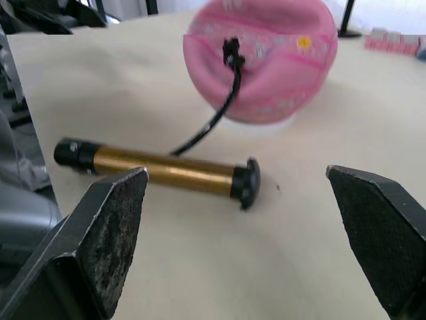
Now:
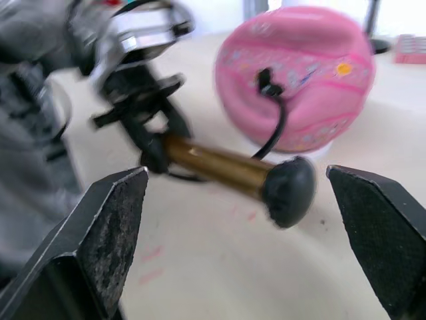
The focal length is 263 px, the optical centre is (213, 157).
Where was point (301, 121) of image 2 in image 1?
[262, 92]
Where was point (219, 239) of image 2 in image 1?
[175, 202]
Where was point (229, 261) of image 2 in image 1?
[182, 222]
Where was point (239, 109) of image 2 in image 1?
[205, 78]
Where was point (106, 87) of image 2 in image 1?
moved
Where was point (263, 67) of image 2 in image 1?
[231, 39]
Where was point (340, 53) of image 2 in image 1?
[303, 26]
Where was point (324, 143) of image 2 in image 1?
[284, 116]
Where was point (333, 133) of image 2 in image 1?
[293, 107]
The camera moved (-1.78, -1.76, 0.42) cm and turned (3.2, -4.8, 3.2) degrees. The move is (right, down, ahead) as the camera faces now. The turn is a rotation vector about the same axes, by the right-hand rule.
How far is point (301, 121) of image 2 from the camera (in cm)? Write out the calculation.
Same point in image 1: (262, 92)
Lens distortion: small
With the camera's turn undone = (262, 92) rotated by (-3.2, 4.8, -3.2) degrees = (281, 103)
Disparity in x = 281 - 301 = -20 px
Pixels from centre = 281 - 213 = 68 px
Depth = (focal length × move right - pixels from centre × move ahead) / disparity = (263 × (-1.78) - 68 × 0.42) / (-20) = (-468.14 - 28.56) / (-20) = -496.7 / (-20) = 24.8 cm
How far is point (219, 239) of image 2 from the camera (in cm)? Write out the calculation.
Same point in image 1: (175, 202)
Lens distortion: small
With the camera's turn undone = (175, 202) rotated by (-3.2, 4.8, -3.2) degrees = (200, 218)
Disparity in y = 218 - 239 = -21 px
Pixels from centre = 218 - 157 = 61 px
Depth = (focal length × move down - pixels from centre × move ahead) / disparity = (263 × (-1.76) - 61 × 0.42) / (-21) = (-462.88 - 25.62) / (-21) = -488.5 / (-21) = 23.3 cm
